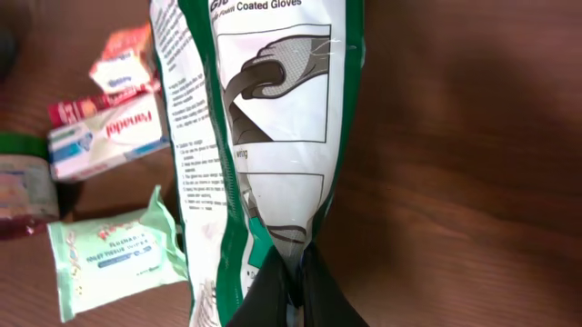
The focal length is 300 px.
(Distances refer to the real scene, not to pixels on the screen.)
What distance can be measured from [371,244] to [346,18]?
19.0cm

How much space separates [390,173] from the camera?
248mm

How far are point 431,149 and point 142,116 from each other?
0.263 metres

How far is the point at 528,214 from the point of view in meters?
0.222

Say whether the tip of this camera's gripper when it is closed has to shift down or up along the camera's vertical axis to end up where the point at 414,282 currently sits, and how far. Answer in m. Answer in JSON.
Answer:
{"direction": "down", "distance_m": 0.057}

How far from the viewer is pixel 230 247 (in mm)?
135

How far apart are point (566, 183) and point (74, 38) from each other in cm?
51.8

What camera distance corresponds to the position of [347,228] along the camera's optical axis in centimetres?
24.4

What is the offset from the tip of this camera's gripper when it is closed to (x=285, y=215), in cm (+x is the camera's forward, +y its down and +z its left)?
(-1.0, -2.0, 0.1)

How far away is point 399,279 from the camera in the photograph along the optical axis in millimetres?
227

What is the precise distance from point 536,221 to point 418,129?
11.0cm

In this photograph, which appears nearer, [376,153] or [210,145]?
[210,145]

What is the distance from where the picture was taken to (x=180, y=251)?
0.244 meters

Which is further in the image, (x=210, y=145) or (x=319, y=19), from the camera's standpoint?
(x=210, y=145)

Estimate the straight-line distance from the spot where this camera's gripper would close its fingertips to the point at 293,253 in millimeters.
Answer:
15

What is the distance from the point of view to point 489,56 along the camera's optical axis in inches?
10.11

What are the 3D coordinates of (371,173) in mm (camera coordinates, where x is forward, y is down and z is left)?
(251, 10, -71)

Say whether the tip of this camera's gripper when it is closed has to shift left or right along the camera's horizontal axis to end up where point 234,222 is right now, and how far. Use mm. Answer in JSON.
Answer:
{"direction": "left", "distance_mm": 24}

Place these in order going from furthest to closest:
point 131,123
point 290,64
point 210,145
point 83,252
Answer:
point 131,123 > point 83,252 > point 210,145 > point 290,64

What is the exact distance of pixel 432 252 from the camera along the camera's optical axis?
228 mm

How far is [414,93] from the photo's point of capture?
261mm

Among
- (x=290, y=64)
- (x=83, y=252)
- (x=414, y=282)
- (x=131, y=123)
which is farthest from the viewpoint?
(x=131, y=123)

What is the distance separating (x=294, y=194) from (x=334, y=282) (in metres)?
0.026

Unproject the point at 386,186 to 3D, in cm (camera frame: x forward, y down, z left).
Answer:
(24.6, 2.0, -8.2)

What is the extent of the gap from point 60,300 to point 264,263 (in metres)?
0.274

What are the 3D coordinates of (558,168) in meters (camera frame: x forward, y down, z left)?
(0.226, 0.005, -0.209)

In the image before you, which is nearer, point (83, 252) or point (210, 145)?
point (210, 145)
